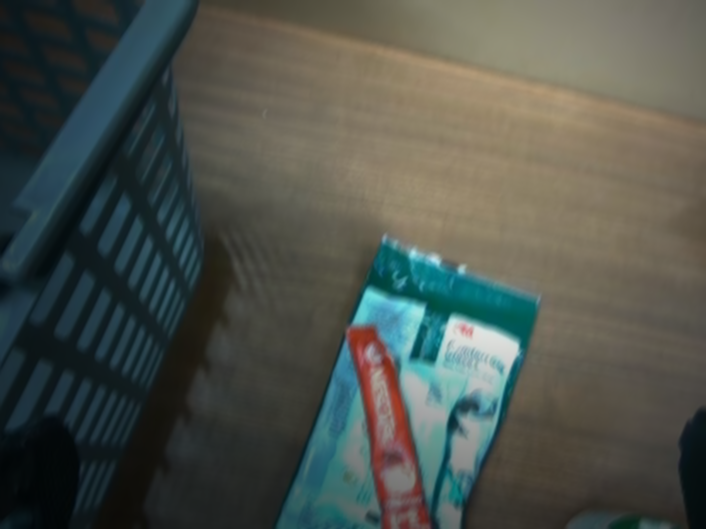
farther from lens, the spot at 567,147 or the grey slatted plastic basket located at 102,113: spot at 567,147
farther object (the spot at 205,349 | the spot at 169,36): spot at 205,349
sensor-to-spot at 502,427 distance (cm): 41.6
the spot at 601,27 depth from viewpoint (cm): 46.2
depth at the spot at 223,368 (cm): 42.6
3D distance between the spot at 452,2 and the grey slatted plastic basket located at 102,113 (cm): 39.0
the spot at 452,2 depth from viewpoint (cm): 48.1
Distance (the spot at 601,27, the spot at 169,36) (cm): 40.8
